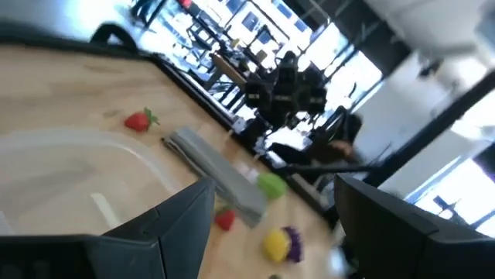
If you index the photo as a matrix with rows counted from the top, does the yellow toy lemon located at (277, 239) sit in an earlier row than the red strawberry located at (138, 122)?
No
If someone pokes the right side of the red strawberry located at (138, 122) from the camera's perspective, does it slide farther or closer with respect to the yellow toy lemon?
Farther
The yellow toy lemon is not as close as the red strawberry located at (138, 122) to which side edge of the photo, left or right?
Left
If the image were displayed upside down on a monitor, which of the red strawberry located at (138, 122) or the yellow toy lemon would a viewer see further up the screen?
The yellow toy lemon
